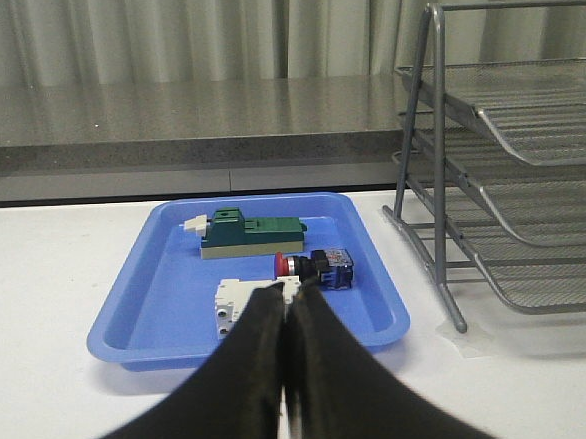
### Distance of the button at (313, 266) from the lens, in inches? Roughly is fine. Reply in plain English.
Along the camera's viewing axis, the button at (313, 266) is 19 in out.

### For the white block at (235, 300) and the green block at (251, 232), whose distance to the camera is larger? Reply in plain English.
Depth comparison of the white block at (235, 300) and the green block at (251, 232): the farther is the green block.

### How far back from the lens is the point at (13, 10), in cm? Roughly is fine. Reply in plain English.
Along the camera's viewing axis, the point at (13, 10) is 117 cm out.

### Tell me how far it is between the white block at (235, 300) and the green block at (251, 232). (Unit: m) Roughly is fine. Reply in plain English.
The white block at (235, 300) and the green block at (251, 232) sit about 0.15 m from each other.

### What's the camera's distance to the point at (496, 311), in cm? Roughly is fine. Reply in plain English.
The camera is separated from the point at (496, 311) by 46 cm.

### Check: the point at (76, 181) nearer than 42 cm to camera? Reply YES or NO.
NO

